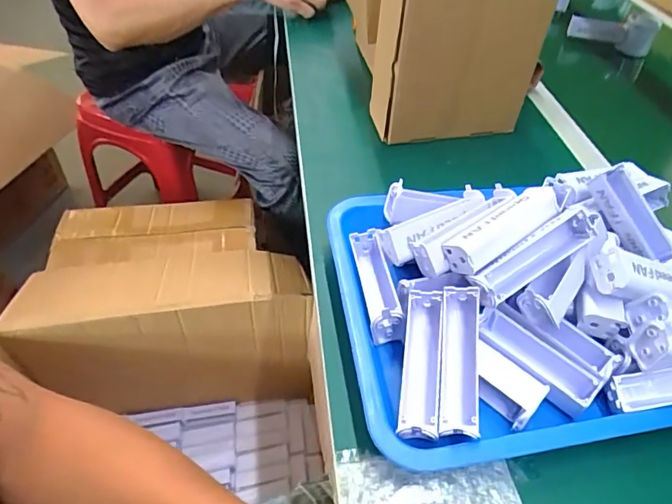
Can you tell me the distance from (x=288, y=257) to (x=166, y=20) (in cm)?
47.4

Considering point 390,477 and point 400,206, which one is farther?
point 400,206

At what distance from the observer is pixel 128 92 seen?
3.706ft

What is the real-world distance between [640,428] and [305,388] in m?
0.79

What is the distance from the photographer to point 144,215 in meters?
1.10

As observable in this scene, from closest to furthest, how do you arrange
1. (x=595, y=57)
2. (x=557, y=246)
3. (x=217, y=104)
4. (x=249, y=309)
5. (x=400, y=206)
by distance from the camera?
(x=557, y=246), (x=400, y=206), (x=249, y=309), (x=595, y=57), (x=217, y=104)

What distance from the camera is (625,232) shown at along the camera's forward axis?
41.9 centimetres

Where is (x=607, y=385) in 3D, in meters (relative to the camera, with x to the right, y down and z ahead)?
(0.202, 0.099, 0.345)

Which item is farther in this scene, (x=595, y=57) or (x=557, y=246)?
(x=595, y=57)

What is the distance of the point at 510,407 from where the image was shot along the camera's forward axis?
1.140 feet

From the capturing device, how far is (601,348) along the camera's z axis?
36.1 centimetres

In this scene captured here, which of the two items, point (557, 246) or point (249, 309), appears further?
point (249, 309)

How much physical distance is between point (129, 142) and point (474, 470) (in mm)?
1142

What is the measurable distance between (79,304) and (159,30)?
19.49 inches

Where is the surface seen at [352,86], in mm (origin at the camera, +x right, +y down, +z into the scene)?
(27, -262, 772)

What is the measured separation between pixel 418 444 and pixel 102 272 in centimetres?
77.7

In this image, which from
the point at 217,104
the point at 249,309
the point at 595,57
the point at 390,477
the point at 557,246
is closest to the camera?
the point at 390,477

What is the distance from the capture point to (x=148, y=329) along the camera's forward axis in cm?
84.9

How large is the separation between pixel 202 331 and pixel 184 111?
1.637 feet

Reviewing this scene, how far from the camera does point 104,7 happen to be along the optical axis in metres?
0.89

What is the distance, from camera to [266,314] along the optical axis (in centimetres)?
84.8

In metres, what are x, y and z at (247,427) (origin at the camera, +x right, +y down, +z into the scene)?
(-0.182, 0.367, 1.039)

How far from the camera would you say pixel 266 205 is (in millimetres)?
1117
